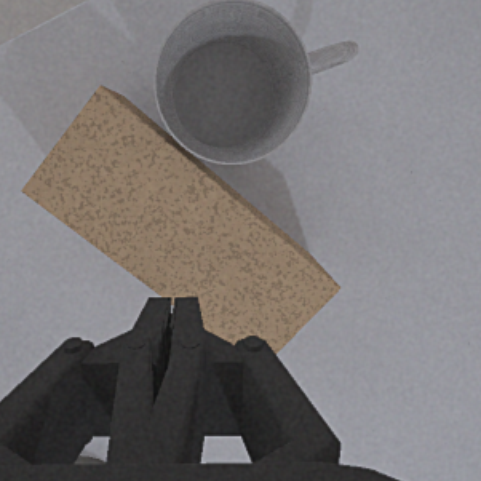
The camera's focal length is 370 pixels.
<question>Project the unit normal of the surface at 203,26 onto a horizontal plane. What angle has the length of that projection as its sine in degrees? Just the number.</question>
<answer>86</answer>
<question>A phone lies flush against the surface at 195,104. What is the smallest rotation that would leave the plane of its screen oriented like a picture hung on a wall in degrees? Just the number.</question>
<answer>90</answer>
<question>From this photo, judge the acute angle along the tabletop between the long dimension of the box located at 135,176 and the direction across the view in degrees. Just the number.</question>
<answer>42</answer>
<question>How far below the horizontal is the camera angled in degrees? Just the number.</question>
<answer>72</answer>
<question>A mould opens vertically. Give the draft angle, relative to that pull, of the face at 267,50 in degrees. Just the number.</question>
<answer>4</answer>
